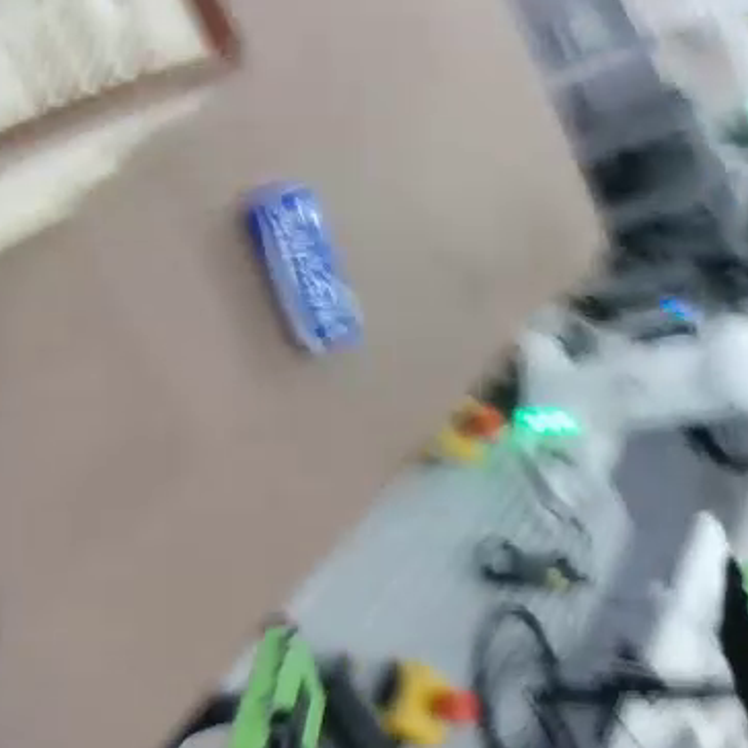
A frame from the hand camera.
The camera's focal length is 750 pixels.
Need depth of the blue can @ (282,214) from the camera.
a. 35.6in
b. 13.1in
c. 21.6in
c
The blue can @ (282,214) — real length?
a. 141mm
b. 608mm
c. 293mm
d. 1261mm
a
